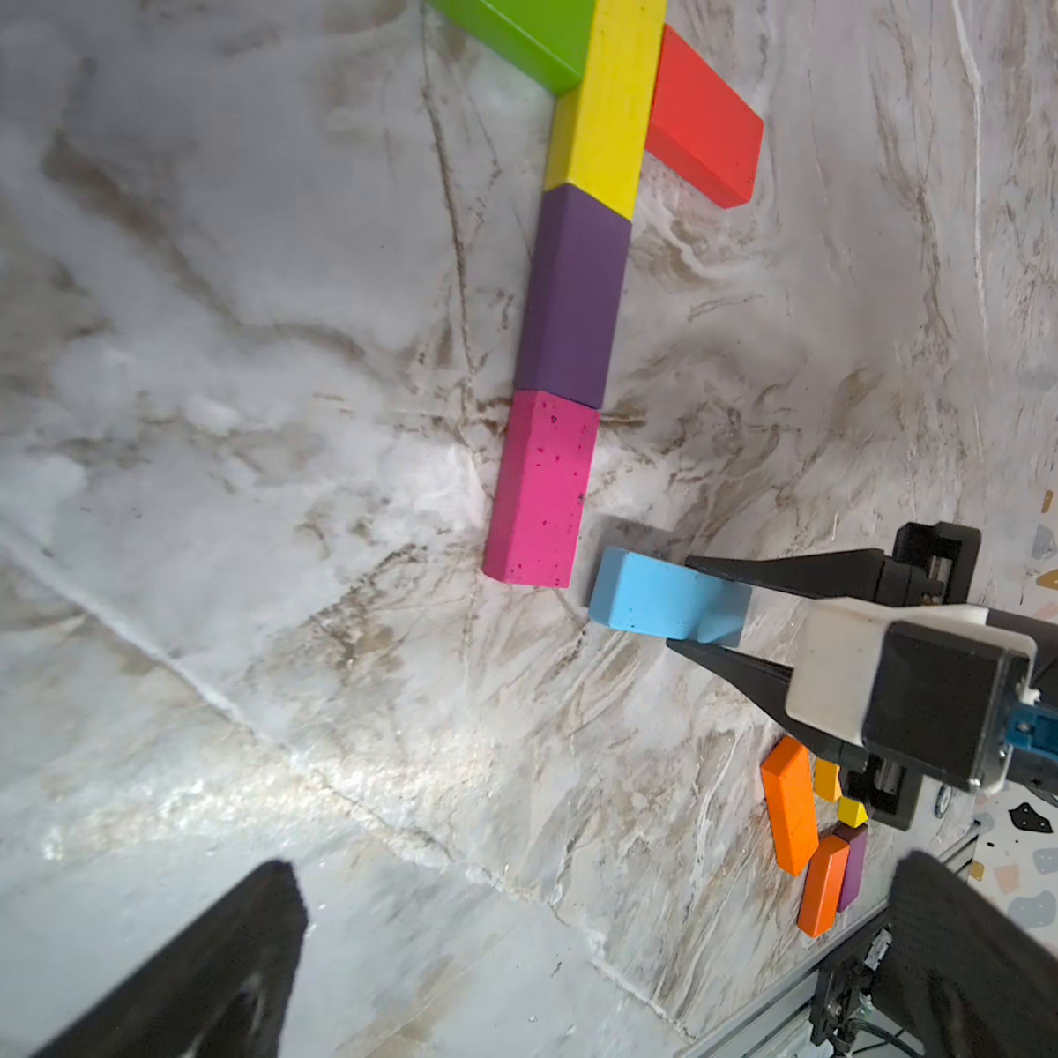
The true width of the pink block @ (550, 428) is 3.1cm.
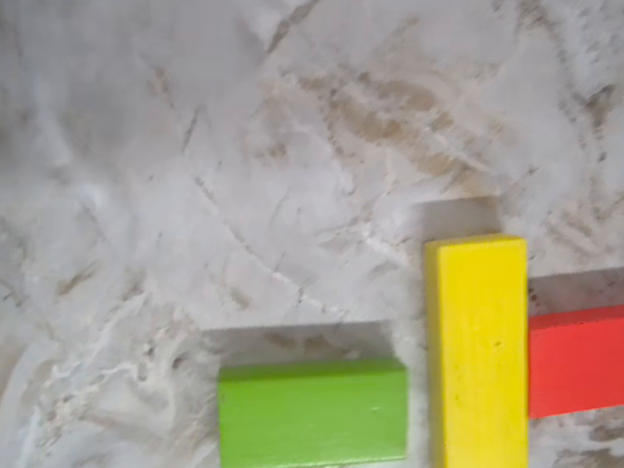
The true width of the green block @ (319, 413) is 3.1cm.
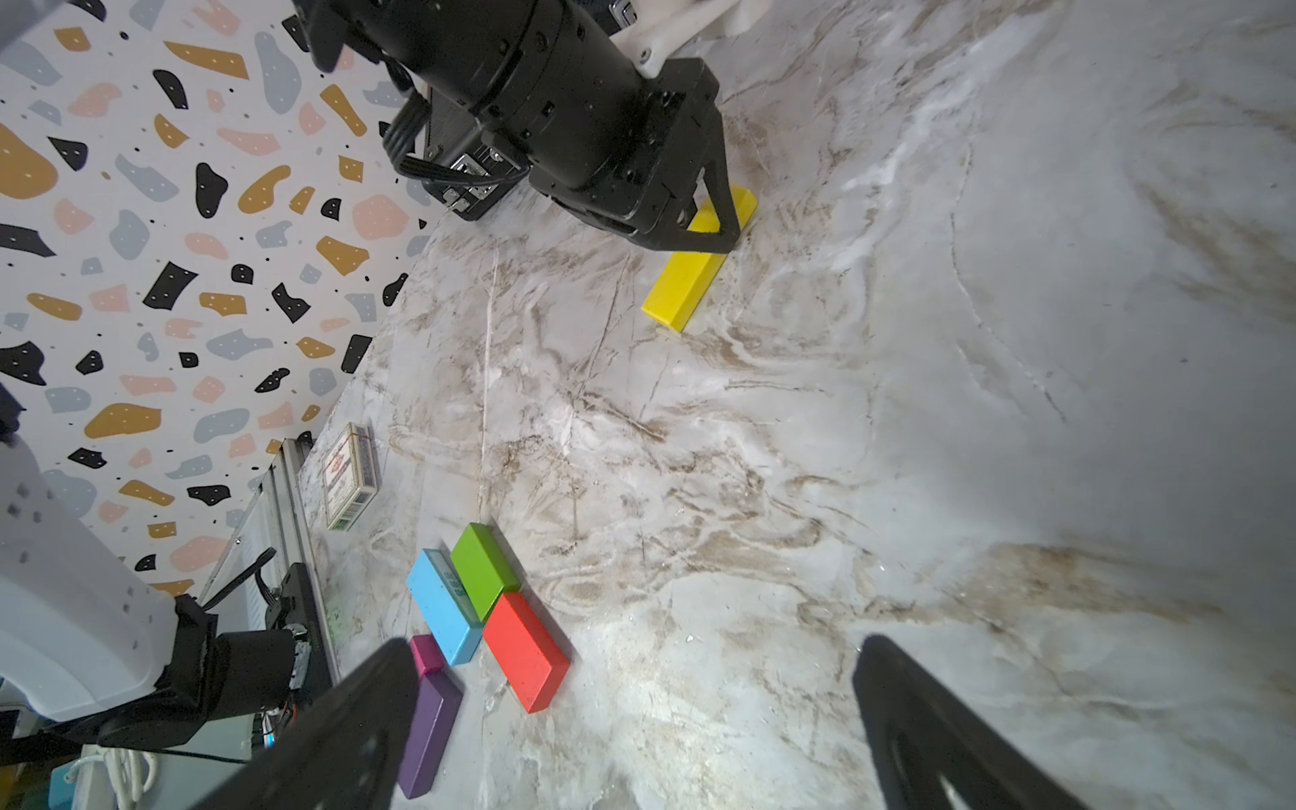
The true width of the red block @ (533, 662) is 3.5cm.
